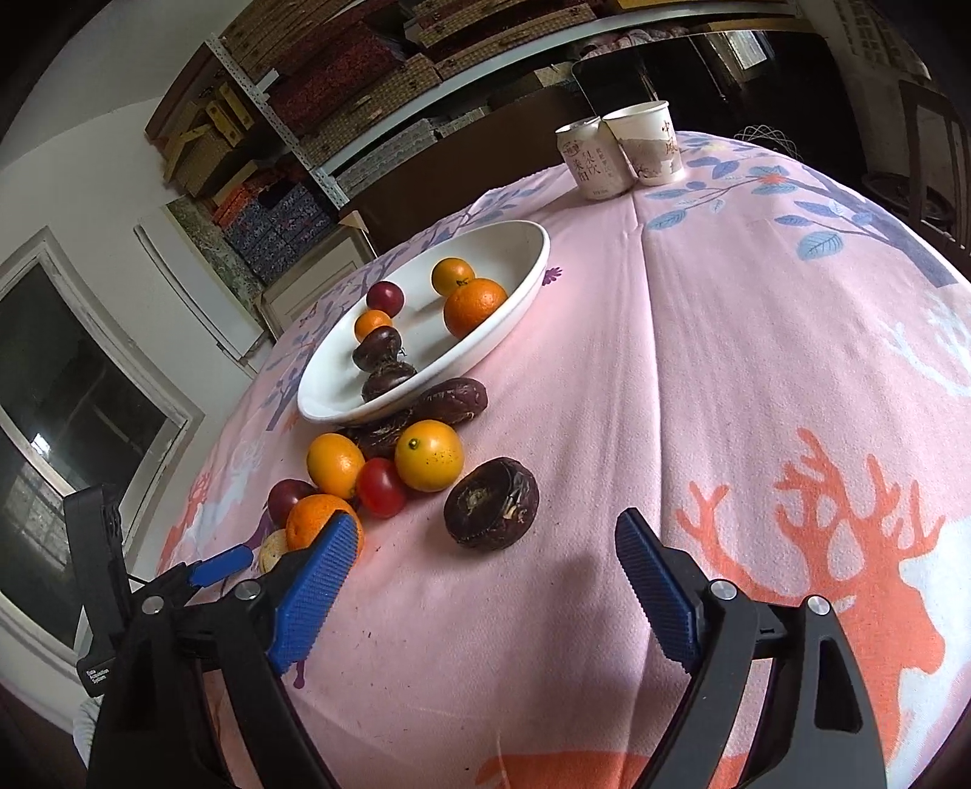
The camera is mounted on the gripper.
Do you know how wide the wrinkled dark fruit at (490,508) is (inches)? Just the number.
1.6
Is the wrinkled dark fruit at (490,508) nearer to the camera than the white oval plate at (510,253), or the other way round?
wrinkled dark fruit
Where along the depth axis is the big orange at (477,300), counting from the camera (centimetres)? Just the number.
22.6
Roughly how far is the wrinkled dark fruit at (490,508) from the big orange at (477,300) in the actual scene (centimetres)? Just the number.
13.4
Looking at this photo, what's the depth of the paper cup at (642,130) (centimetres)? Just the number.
25.5
